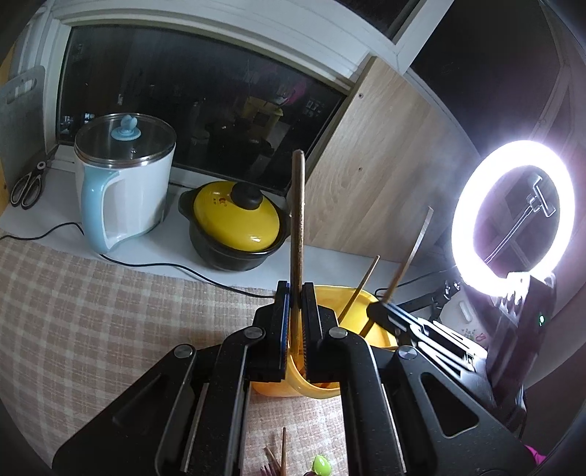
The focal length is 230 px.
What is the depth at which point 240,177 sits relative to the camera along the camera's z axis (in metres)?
0.496

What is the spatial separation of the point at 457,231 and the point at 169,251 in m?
0.431

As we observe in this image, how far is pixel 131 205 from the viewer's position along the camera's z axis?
0.802 feet

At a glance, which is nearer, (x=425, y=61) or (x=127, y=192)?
(x=127, y=192)

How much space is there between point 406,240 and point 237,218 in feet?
1.640

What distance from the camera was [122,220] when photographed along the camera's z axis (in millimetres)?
245

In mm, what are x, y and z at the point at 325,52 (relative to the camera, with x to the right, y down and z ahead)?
(51, -287, 275)

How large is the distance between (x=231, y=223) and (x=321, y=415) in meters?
0.307

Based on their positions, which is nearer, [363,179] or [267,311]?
[267,311]

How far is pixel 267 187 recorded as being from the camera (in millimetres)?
528

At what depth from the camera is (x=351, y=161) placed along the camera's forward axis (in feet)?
1.293

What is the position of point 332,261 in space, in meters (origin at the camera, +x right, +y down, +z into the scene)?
(0.087, 0.068, 0.508)

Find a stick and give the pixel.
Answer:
[299,216]

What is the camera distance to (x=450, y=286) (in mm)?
302

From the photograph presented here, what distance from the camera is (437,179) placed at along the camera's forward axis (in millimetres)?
478

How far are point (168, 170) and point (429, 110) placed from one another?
492 millimetres

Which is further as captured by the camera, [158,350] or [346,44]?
[346,44]

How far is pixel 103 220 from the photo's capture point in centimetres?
19.9
